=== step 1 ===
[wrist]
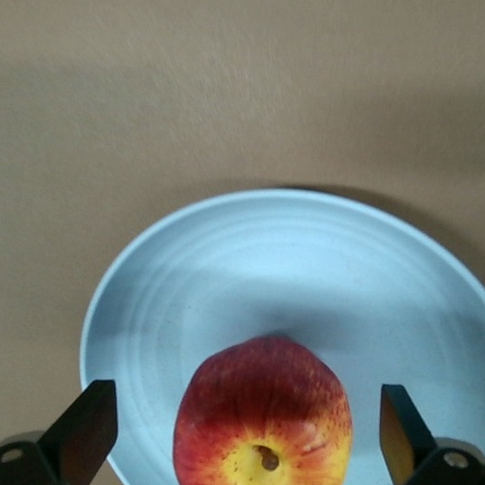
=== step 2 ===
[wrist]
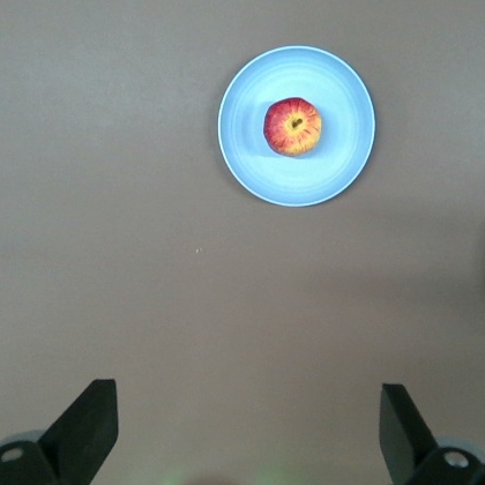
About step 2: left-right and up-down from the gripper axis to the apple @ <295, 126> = right: 1.2 inches, then up: 6.5 inches
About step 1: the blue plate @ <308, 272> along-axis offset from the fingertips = 1.4 inches
